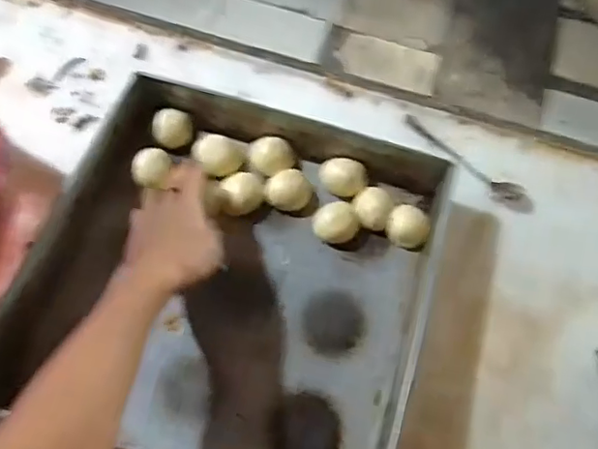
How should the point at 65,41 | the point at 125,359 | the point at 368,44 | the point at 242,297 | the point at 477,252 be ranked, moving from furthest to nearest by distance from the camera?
the point at 368,44 → the point at 65,41 → the point at 477,252 → the point at 242,297 → the point at 125,359

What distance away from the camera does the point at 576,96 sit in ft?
6.523

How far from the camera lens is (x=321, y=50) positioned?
212.7 centimetres

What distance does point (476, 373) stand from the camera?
63.0 cm

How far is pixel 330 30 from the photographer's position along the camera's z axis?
7.006 ft

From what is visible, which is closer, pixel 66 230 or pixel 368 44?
pixel 66 230

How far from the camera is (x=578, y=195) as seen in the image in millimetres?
745

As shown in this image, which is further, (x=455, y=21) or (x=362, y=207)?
(x=455, y=21)

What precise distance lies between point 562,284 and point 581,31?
1.900 m

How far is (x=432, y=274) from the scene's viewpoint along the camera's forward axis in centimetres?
62.7

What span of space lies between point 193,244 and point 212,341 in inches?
4.44

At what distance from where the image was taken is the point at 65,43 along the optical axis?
80.5cm

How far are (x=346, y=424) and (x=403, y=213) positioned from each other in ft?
0.829

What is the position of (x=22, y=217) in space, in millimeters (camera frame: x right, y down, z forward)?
(-353, -9, 728)

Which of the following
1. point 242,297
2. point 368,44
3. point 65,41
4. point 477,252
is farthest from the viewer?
point 368,44

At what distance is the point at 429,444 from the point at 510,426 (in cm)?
8.9

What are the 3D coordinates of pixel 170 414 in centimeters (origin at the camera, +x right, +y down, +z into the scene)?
(-13.1, 19.5, 58.4)

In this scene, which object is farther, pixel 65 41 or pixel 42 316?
pixel 65 41

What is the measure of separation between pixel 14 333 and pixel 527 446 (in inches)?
21.85

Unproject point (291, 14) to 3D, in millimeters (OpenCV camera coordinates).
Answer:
(-28, -795, 2165)

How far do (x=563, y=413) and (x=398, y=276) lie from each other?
223 millimetres

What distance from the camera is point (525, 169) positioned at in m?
0.736

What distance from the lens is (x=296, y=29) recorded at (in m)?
2.156
